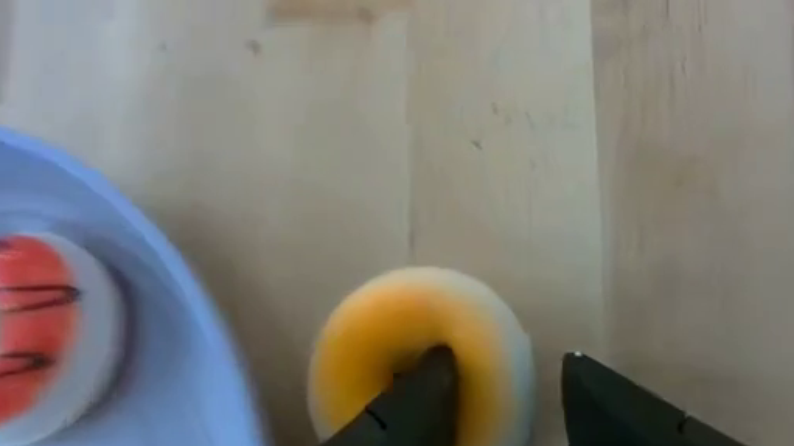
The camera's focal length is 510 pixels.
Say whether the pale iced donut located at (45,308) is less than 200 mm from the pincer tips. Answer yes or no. Yes.
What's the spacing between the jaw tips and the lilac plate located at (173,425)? 83 mm.
